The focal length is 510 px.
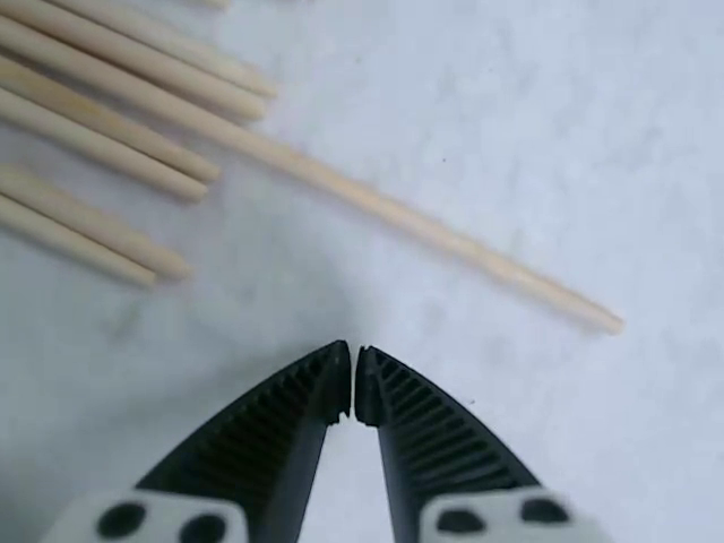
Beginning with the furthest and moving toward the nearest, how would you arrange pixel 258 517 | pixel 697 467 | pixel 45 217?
pixel 697 467
pixel 45 217
pixel 258 517

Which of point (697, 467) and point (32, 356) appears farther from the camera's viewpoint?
point (697, 467)

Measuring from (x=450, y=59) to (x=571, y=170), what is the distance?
0.171ft

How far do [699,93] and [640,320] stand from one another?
80 mm

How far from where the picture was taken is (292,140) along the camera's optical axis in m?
0.140

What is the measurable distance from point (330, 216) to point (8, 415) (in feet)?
0.318

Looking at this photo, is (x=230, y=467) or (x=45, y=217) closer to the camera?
(x=230, y=467)

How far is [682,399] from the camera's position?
183 millimetres

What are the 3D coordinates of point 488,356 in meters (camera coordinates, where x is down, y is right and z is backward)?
(0.027, 0.036, -0.162)

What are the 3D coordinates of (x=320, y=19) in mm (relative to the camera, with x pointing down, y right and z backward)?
(-68, -14, -138)

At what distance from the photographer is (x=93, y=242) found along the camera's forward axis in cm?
13.0

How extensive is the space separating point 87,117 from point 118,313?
0.050 m

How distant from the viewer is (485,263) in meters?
0.158

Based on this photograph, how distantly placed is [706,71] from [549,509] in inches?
6.53

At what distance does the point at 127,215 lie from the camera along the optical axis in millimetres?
132

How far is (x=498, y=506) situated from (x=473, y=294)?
89mm

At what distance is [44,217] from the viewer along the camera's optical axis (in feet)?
0.416

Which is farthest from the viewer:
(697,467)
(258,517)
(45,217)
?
(697,467)

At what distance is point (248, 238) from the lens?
0.140 meters

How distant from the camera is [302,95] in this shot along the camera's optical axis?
5.50 inches

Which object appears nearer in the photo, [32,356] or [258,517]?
[258,517]

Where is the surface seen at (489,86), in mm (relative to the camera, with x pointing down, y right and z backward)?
(-56, 35, -154)

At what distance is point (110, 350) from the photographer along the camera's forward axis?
13.4cm
